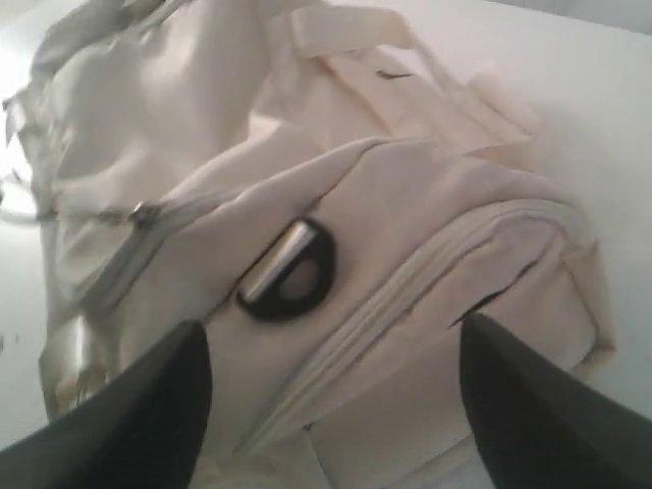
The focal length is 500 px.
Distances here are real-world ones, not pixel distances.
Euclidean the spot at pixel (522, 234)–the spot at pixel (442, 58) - 39.9 centimeters
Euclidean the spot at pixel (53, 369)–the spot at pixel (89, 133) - 17.9 centimeters
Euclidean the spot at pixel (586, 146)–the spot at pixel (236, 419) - 41.3 centimeters
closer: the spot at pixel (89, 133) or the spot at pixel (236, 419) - The spot at pixel (236, 419)
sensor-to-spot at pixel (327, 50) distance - 49.8 centimeters
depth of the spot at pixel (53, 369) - 29.2 centimeters
